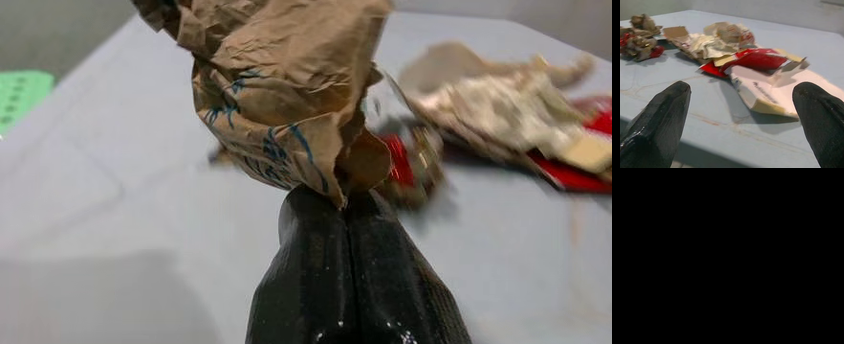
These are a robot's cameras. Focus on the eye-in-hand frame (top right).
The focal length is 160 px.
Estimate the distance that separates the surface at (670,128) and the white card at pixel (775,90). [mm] 207 mm
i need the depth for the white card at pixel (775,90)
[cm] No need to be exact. 25 cm
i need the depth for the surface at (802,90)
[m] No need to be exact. 0.09 m
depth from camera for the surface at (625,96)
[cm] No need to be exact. 20 cm
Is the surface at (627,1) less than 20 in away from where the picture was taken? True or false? False
